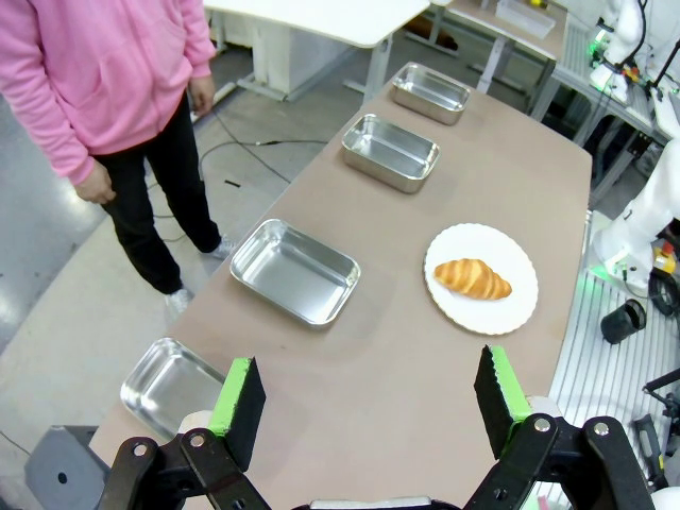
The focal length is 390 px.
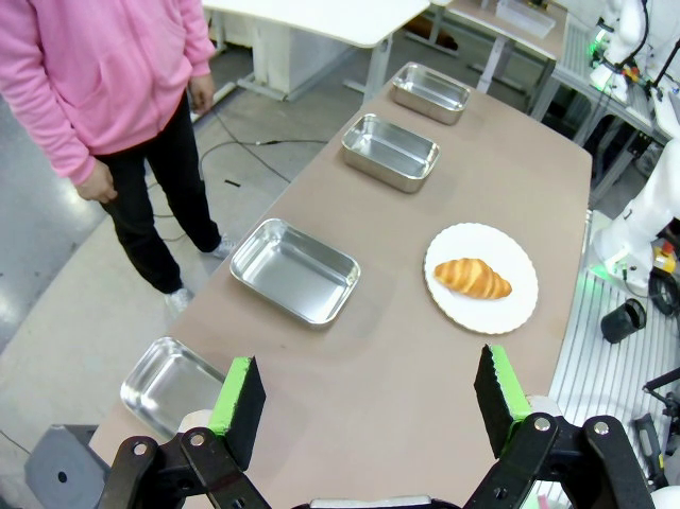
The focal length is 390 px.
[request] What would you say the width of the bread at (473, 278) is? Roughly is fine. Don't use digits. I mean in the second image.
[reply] sixty-six millimetres
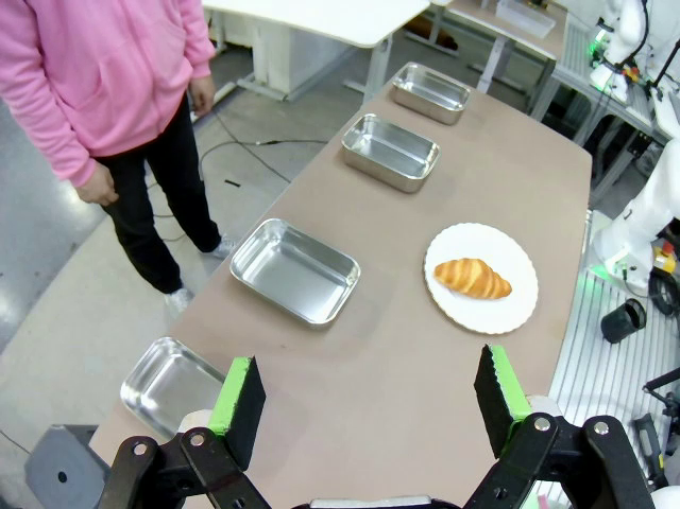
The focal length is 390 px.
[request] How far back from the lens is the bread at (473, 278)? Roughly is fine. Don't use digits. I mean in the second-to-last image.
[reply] six hundred twenty-two millimetres
